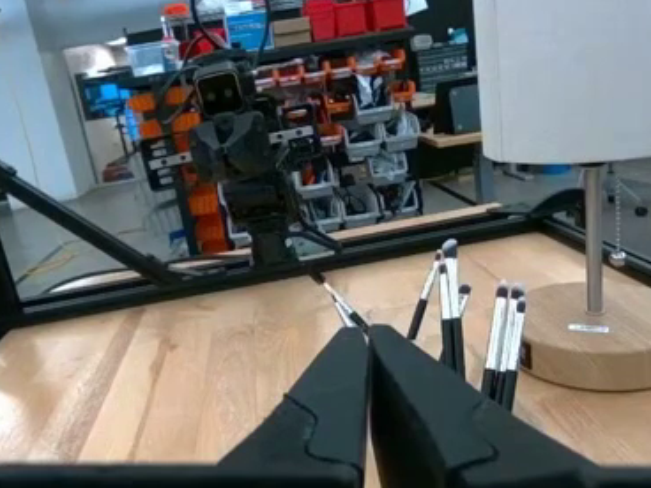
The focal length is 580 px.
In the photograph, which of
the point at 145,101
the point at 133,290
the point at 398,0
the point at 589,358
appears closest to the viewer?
the point at 589,358

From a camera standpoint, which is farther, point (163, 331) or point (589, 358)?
point (163, 331)

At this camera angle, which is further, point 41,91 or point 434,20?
point 41,91

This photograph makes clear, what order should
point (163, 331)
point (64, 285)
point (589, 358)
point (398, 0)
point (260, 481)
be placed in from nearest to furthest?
point (260, 481), point (589, 358), point (163, 331), point (64, 285), point (398, 0)

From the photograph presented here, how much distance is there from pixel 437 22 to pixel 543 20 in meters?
3.61

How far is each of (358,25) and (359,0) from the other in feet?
0.29

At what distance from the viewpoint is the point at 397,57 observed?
217.7 cm

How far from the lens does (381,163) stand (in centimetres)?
221.1

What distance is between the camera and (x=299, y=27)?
2.08m

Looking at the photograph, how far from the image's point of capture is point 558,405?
40.7 cm

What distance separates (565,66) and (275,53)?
183.9 cm

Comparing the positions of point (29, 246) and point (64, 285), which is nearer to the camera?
point (64, 285)

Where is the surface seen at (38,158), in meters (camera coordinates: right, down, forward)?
(-2.302, -0.685, 4.462)

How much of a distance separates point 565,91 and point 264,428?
352mm

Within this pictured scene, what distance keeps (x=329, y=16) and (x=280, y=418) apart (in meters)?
2.19

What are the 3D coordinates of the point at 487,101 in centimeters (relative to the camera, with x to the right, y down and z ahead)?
(11.2, -9.9, 40.1)

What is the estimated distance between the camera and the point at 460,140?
216.4 centimetres

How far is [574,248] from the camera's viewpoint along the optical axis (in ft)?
2.28

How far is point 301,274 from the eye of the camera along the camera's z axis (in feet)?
2.46

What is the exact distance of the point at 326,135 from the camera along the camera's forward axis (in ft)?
7.25

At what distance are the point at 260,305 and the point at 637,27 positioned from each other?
472 millimetres

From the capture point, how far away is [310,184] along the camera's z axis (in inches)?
88.38

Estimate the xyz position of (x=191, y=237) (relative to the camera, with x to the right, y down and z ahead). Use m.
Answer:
(-0.607, -0.027, 2.560)
